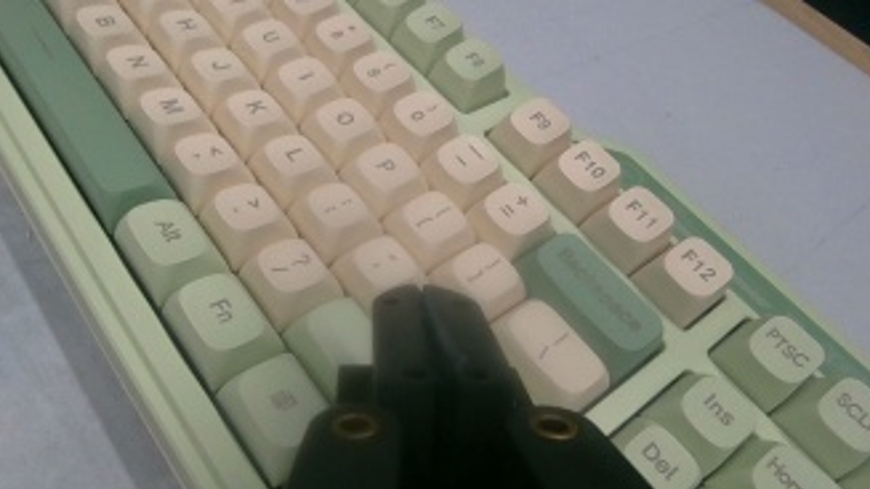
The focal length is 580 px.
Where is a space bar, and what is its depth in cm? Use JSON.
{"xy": [115, 171], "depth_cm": 13.3}
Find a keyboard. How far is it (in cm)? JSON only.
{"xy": [275, 155], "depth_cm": 14.3}
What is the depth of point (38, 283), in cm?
14.5
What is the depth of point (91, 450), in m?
0.127
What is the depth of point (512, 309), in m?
0.133
